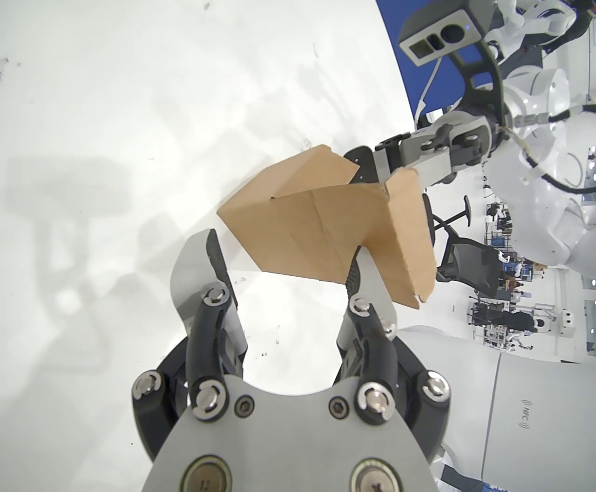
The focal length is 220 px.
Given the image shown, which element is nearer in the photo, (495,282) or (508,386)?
(508,386)

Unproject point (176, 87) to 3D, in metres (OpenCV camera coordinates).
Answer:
(-0.094, -0.136, 0.177)

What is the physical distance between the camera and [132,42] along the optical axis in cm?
15.3

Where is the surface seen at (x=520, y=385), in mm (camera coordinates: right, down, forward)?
(346, 200, 299)

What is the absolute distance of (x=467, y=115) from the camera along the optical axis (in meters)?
0.196

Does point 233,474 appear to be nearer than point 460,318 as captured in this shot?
Yes

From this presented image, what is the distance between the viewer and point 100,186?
146 mm

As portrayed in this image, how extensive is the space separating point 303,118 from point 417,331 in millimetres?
455

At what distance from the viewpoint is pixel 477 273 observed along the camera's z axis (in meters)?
1.328

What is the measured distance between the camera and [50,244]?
0.129 meters

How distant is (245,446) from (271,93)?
0.974 feet

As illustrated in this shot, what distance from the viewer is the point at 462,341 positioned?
1.283ft

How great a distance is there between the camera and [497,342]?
5.663 meters

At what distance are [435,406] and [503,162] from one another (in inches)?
13.26

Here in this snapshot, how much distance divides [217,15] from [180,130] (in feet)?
0.417

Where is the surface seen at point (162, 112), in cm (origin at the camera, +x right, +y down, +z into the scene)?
(-10.1, -11.1, 17.1)

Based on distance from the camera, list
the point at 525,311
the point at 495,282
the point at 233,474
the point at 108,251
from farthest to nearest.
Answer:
the point at 525,311, the point at 495,282, the point at 108,251, the point at 233,474

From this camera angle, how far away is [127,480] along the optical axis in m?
0.154

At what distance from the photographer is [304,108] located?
0.283 m

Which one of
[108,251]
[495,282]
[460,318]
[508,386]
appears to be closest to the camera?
[108,251]

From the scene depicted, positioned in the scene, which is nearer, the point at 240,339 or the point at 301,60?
the point at 240,339

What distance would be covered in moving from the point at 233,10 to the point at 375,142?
306 mm

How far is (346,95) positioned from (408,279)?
13.83 inches
